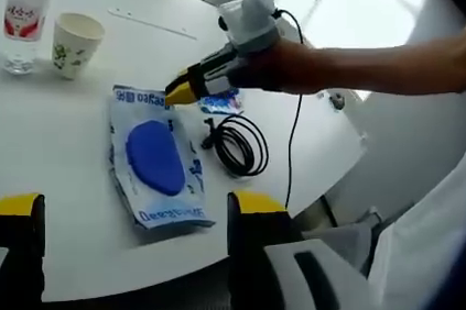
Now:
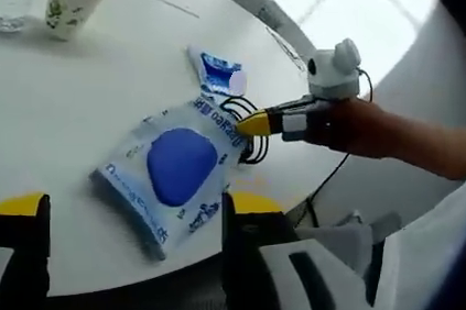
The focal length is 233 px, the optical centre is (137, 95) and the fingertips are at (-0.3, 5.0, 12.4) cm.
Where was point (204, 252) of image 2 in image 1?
[210, 257]
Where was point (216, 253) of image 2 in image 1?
[223, 258]
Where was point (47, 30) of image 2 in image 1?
[55, 70]
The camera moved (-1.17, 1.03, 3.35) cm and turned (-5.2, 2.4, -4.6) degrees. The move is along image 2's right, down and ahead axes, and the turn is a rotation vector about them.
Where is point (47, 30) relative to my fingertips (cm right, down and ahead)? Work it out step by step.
Match in image 1: (55, 70)
Lens distortion: too large to triangulate
Depth by eye ≈ 28.4 cm
Right of the camera ≈ -11.8 cm
Down from the camera ≈ -8.7 cm
From the fingertips = (right, down, depth) − fingertips = (-11.8, -8.7, 28.4) − (-0.3, 5.0, 12.4) = (-11.5, -13.7, 16.0) cm
Would closing now pinch that exact spot? no
